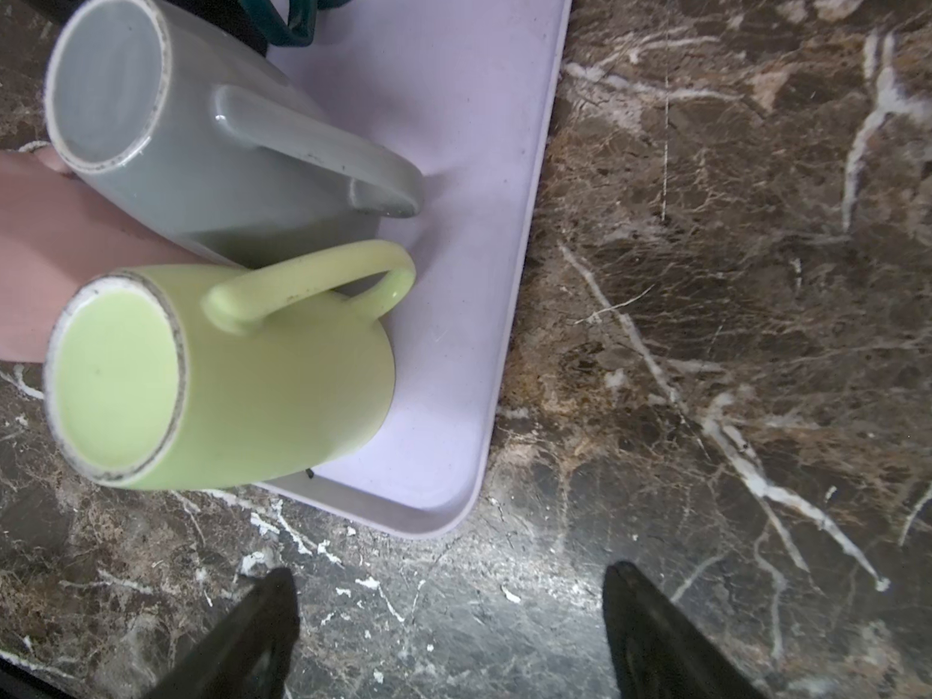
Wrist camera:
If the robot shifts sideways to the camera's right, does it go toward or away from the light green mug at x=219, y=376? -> Away from.
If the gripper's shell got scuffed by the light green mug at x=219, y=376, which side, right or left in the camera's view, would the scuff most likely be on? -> Left.
